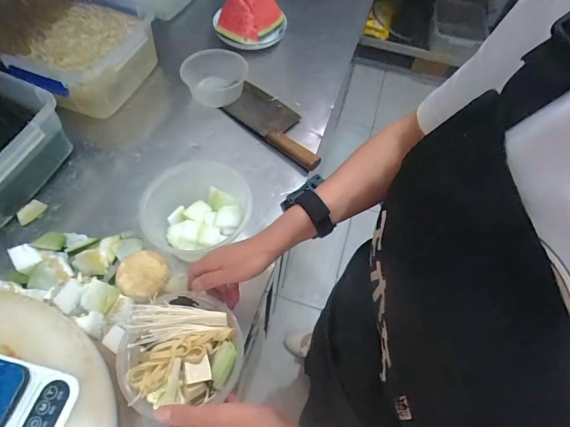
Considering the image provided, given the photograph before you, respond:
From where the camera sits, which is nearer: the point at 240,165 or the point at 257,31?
the point at 240,165

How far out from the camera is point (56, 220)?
2.107 feet

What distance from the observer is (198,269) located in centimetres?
45.5

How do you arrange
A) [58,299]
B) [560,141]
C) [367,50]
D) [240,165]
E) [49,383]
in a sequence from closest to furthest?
[560,141]
[49,383]
[58,299]
[240,165]
[367,50]

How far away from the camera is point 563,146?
20.0 centimetres

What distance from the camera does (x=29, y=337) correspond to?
41.0cm

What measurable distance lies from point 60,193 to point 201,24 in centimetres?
66.1

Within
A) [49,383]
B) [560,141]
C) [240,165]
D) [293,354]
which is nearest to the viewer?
[560,141]

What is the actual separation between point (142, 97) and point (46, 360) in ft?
1.983

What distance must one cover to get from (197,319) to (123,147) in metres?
0.457

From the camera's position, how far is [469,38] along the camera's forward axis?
7.379 ft

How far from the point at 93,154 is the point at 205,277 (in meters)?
0.447

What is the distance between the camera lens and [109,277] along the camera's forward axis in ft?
1.936

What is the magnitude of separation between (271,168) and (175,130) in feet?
0.780

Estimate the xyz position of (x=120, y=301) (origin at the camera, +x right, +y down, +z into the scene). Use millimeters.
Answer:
(-254, 136, 541)

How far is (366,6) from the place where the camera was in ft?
3.636

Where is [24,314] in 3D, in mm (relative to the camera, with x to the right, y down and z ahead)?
(-318, 123, 422)

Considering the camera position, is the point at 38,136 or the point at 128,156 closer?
the point at 38,136

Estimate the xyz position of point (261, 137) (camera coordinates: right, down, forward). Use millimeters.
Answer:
(-52, -162, 762)

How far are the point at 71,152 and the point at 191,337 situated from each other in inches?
20.12

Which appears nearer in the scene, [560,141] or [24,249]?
[560,141]

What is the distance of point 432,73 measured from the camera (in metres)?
2.189

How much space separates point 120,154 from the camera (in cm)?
72.1
